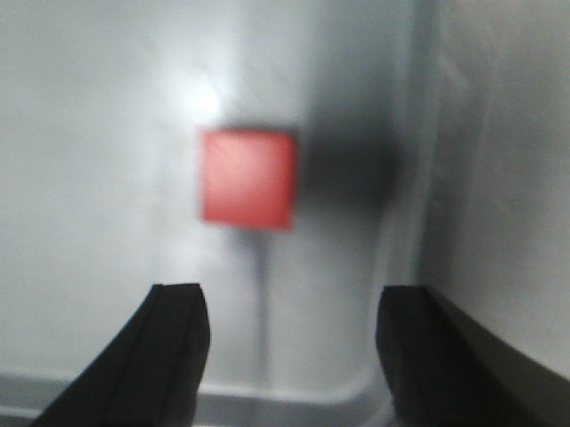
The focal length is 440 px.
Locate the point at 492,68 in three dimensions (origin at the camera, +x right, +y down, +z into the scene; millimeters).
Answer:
(90, -57, 193)

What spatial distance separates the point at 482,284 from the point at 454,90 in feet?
0.304

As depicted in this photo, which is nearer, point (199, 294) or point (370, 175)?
point (199, 294)

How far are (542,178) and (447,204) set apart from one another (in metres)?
0.044

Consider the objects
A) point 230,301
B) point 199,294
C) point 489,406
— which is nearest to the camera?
point 489,406

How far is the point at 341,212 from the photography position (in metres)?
0.202

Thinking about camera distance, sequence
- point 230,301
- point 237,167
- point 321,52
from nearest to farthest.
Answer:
point 237,167 < point 321,52 < point 230,301

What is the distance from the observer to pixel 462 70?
7.53 inches

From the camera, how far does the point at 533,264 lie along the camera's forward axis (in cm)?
21.1

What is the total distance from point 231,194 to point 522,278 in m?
0.145

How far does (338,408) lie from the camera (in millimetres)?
219

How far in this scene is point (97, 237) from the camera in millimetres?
207

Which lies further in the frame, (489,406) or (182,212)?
(182,212)

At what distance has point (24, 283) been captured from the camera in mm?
213

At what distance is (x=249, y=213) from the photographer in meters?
0.172

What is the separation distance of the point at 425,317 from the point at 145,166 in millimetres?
143

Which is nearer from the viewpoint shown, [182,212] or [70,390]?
[70,390]

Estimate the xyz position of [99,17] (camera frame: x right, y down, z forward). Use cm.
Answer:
(-7.7, -7.7, 18.7)

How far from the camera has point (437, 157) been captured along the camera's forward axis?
0.650ft

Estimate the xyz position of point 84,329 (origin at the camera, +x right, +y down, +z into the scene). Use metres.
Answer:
(-0.097, 0.063, 0.217)

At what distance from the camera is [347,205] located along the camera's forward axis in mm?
202

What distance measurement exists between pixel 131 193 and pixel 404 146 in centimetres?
12.5
